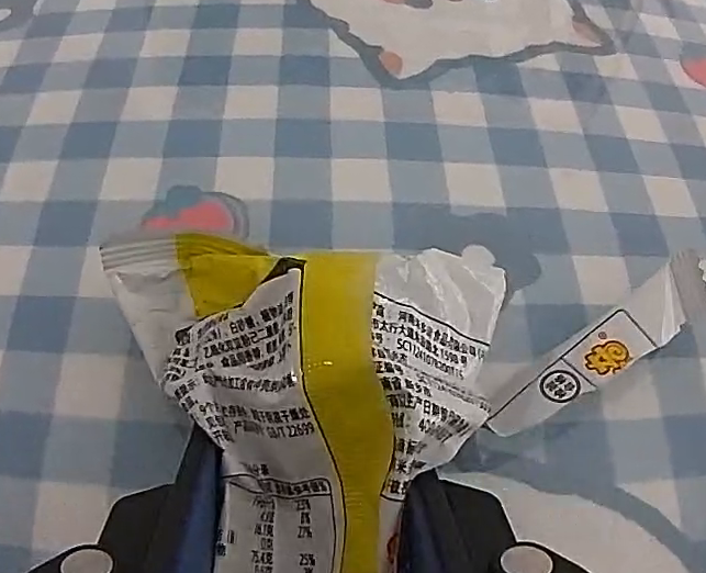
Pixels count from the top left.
Compute the norm of the vector from the checked table at (x=416, y=109) to the spot at pixel (x=176, y=505). -> About 13.6 cm apart.
what depth is the checked table at (x=416, y=109) at -> The checked table at (x=416, y=109) sits about 18.8 cm away.
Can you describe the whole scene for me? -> A gripper with black and blue fingers is at a crumpled white and yellow food wrapper covered in printed Chinese text. A slim white packet with an orange design lies to the right. Everything is on a blue and white checked surface decorated with cartoon-like prints.
Estimate the true distance between the spot at pixel (x=119, y=99) and the spot at pixel (x=566, y=150). -> Approximately 13.0 cm.
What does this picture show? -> It shows a gripper at a crumpled white and yellow food wrapper, with a slim white packet nearby on a blue and white checked surface.
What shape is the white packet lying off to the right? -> It is a long, narrow strip, like a slim stick.
Depth reading at the spot at pixel (x=13, y=147)? -> The spot at pixel (x=13, y=147) sits about 17.1 cm away.
